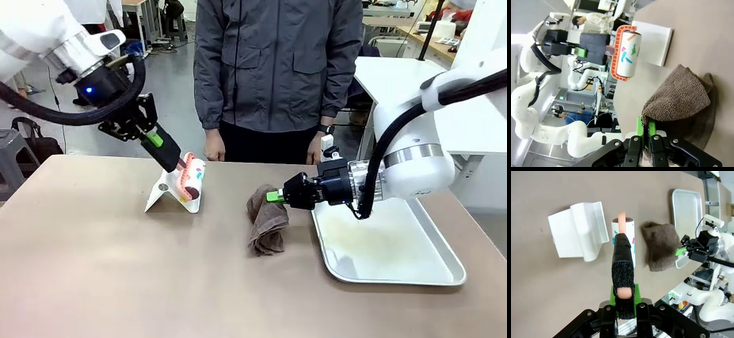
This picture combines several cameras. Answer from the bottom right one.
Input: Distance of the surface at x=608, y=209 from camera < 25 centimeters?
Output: no
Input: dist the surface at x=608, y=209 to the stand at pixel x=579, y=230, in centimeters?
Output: about 14.8 centimeters
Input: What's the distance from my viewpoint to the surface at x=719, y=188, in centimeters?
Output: about 118.2 centimeters
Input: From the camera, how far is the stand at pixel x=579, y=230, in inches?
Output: about 8.2 inches
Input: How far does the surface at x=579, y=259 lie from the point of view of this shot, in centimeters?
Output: about 31.5 centimeters
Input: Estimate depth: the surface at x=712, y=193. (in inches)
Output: about 104.8 inches
